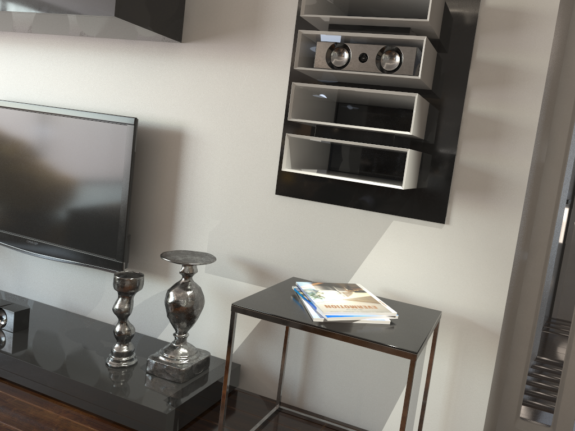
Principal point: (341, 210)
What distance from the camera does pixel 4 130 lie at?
237 cm

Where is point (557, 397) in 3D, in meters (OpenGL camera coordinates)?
(0.87, -0.76, -2.00)

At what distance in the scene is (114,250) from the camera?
7.16 ft

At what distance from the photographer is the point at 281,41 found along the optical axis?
1997 millimetres

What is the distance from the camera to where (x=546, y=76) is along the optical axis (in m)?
1.67

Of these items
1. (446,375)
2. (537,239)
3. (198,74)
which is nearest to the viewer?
(446,375)

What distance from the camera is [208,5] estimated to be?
210 centimetres

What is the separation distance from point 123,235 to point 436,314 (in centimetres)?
137

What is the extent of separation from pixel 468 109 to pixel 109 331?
6.14 feet

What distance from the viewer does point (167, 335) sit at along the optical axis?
229 cm

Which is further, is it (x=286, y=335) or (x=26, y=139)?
(x=26, y=139)

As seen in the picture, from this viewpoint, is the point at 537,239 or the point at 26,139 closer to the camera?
the point at 537,239

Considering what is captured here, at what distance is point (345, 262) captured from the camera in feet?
6.44

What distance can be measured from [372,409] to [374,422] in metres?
0.06

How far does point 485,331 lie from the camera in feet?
5.88

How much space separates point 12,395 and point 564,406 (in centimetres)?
215

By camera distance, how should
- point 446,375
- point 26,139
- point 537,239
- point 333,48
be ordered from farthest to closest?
point 26,139, point 537,239, point 446,375, point 333,48

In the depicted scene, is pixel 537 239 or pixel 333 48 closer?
pixel 333 48

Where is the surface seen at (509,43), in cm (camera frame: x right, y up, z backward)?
(58, 58, -170)

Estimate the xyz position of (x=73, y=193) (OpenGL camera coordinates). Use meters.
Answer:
(-1.22, 0.08, -2.24)

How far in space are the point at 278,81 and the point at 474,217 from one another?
95 cm

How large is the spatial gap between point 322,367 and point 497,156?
1.08m

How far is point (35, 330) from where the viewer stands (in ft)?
7.25
